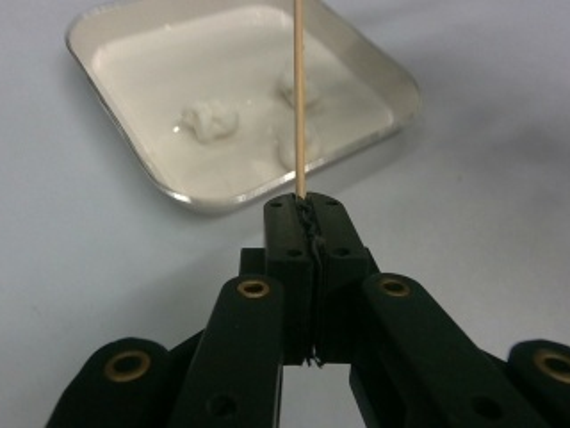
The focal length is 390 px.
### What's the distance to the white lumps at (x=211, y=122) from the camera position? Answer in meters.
approximately 0.197 meters

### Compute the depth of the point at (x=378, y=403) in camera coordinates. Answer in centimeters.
approximately 6.7 centimeters

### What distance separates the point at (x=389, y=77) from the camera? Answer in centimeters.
approximately 22.1 centimeters

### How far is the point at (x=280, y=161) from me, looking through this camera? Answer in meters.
approximately 0.191 meters

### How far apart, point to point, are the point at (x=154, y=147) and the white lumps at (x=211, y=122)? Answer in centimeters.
approximately 3.2 centimeters

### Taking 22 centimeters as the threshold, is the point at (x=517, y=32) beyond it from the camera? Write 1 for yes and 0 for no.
1

